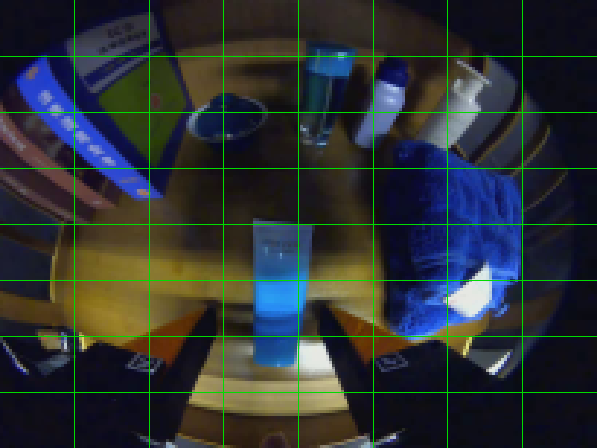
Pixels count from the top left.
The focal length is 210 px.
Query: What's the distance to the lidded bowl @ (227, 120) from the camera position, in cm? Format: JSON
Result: {"answer_cm": 16.1}
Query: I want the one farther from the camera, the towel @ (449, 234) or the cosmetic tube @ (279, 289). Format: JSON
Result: {"answer": "cosmetic tube"}
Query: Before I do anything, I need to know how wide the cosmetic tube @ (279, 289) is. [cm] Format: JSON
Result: {"answer_cm": 3.7}
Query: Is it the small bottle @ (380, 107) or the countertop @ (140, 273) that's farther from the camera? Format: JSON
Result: {"answer": "countertop"}
